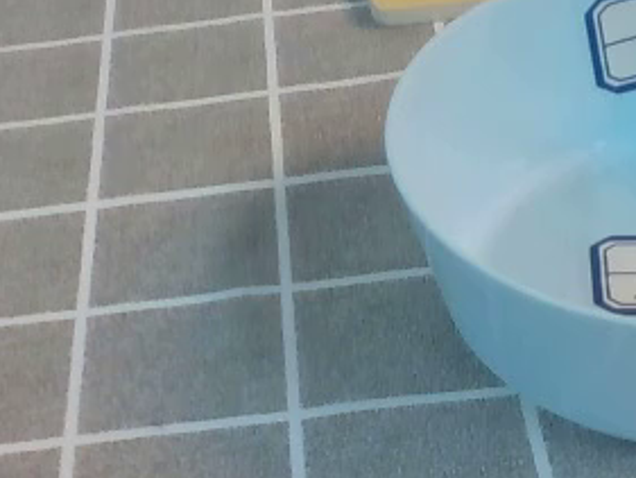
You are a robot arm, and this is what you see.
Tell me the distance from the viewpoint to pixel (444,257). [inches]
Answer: 10.9 in.
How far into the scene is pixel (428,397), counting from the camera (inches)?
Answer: 11.8 in.
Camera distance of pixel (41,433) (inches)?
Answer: 12.0 in.
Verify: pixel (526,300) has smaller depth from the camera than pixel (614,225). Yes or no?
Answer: Yes.
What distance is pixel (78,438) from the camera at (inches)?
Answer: 11.9 in.
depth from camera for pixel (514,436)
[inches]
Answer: 11.3 in.
